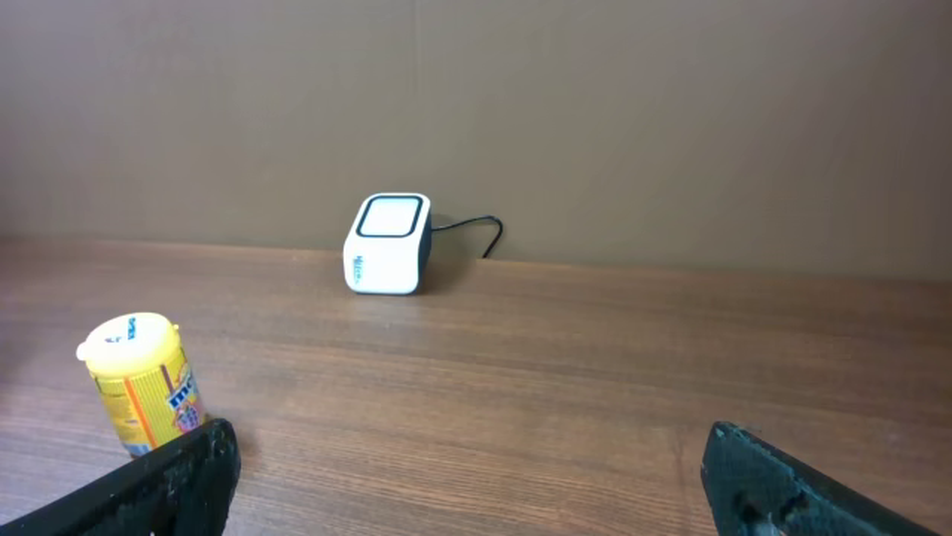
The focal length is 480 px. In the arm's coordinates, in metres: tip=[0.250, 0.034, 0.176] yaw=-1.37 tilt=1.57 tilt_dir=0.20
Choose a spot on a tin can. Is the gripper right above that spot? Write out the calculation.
Tin can: pixel (130, 352)
Going straight down, the gripper lands: below the image
Gap right in the image ~ -0.229 m
Gap up in the image ~ 0.192 m
Image right, in the arm's axes = (cos(yaw), sin(yaw)) = (cos(-1.37), sin(-1.37)) = (0.199, -0.980)
Image up, in the arm's axes = (-sin(yaw), cos(yaw)) = (0.980, 0.199)
Move = gap right * image right + gap up * image up = -0.229 * (0.199, -0.980) + 0.192 * (0.980, 0.199) = (0.143, 0.263) m
Target = tip + move = (0.250, 0.034) + (0.143, 0.263) = (0.393, 0.297) m
Length of the move = sqrt(0.143**2 + 0.263**2) = 0.299 m
Lined up (within 0.02 m)? 0.299 >= 0.02, so no
